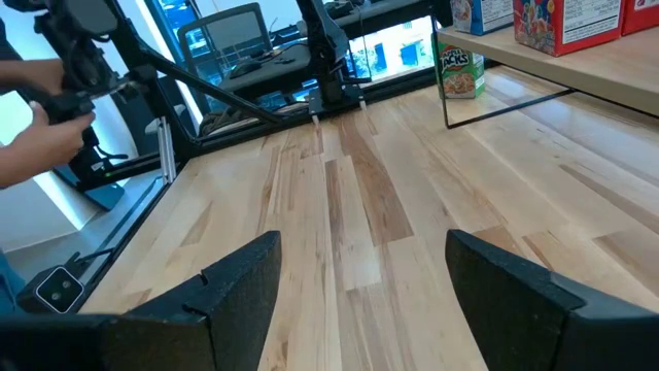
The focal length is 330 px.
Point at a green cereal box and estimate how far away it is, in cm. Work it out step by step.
Location: (463, 68)
Edges: (441, 70), (483, 68)
Apparent size = sqrt((483 - 441)^2 + (70 - 68)^2) = 42 px
Real size: about 7.1 cm
Distance from the camera = focal length * real size / apparent size = 330 * 7.1 / 42 = 55.8 cm
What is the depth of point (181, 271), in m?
0.41
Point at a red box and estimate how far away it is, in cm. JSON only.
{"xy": [561, 26], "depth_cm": 23.1}
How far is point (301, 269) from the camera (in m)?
0.35
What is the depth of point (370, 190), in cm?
44.2
